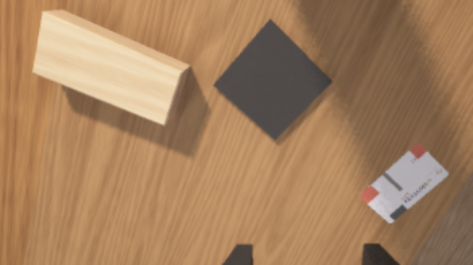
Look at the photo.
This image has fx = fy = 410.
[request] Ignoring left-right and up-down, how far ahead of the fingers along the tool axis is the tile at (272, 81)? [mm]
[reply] 286 mm
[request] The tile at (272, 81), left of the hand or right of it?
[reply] left
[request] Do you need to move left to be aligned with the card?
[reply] no
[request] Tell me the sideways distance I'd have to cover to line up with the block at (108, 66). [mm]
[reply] left: 158 mm
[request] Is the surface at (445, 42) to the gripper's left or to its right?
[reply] right
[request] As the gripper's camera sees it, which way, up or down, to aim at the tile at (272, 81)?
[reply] up
